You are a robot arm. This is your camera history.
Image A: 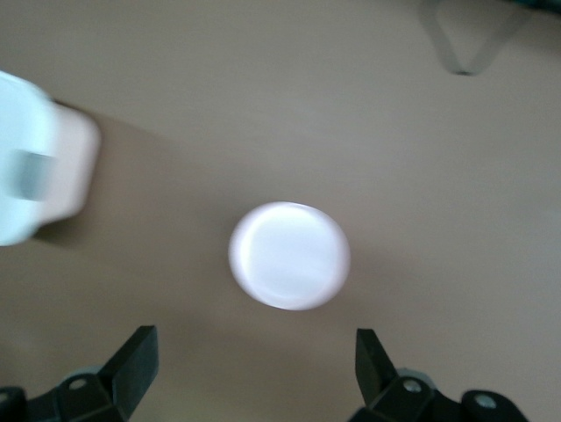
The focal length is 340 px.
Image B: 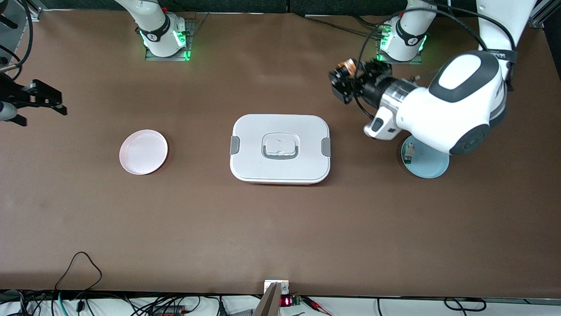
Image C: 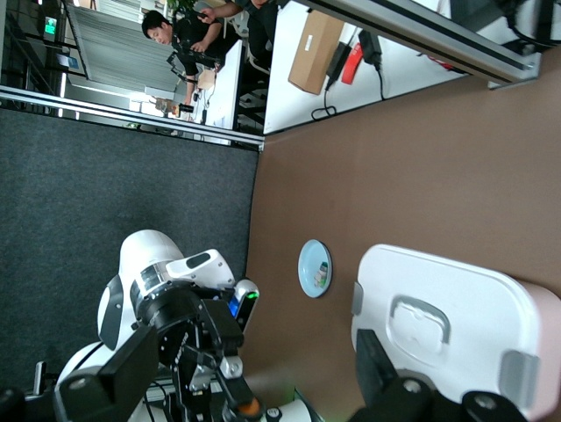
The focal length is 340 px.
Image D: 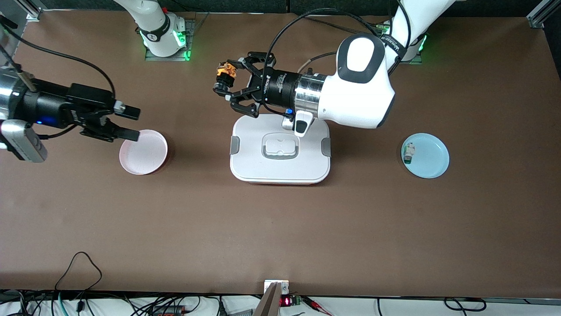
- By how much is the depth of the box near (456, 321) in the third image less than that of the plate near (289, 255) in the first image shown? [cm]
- 10.8 cm.
